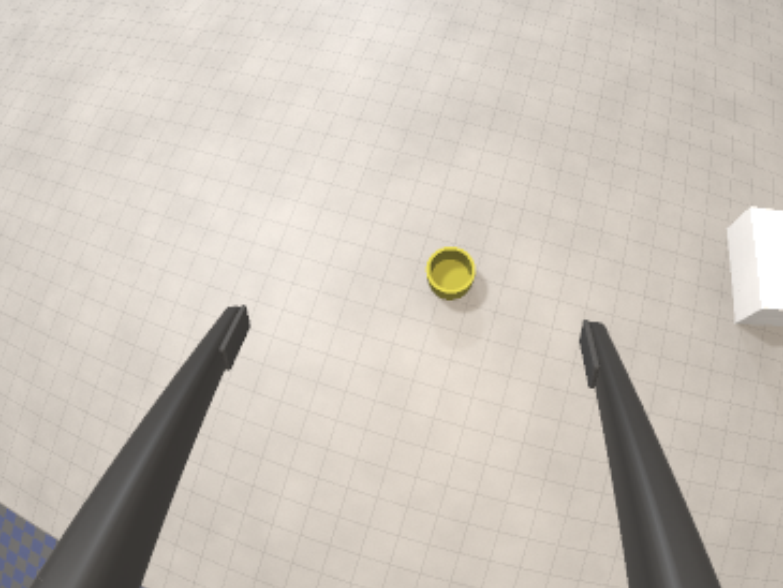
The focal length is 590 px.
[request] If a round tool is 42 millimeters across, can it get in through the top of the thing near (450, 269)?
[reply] No.
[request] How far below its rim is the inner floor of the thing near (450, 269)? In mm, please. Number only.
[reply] 17
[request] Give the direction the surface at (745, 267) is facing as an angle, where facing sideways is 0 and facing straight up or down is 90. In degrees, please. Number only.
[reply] 0
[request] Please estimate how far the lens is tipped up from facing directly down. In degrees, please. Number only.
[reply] 17
